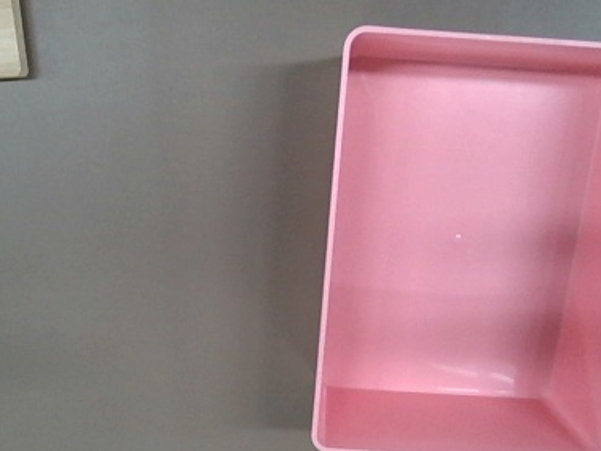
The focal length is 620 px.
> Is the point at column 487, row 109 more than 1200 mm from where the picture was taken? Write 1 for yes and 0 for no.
0
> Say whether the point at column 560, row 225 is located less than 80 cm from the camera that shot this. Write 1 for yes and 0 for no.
1
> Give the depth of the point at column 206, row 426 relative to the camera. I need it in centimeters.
Approximately 58.1 cm
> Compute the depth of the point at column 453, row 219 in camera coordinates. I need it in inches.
Approximately 21.6 in
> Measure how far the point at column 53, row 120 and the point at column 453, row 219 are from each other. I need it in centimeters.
Approximately 35.6 cm
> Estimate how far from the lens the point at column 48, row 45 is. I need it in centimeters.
Approximately 51.5 cm
